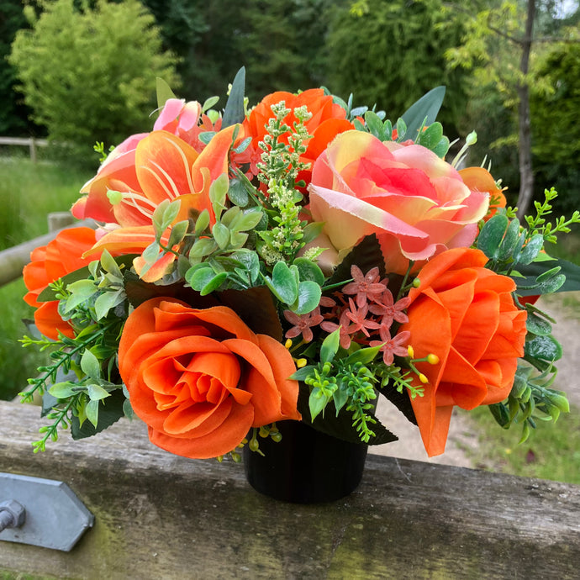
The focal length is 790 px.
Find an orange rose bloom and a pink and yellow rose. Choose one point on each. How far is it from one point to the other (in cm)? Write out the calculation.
Orange rose bloom: pixel (461, 339), depth: about 45.6 cm
Pink and yellow rose: pixel (392, 199), depth: about 45.8 cm
Gap across the image: about 8.9 cm
Depth gap = 45.8 - 45.6 = 0.2 cm
Distance = sqrt(gap across the image^2 + depth gap^2) = sqrt(8.9^2 + 0.2^2) = 8.9 cm
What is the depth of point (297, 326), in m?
0.461
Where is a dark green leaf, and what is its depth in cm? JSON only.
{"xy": [235, 101], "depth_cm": 55.2}
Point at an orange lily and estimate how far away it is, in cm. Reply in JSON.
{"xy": [150, 188], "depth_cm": 48.8}
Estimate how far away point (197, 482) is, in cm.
63.7
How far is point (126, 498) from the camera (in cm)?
63.1
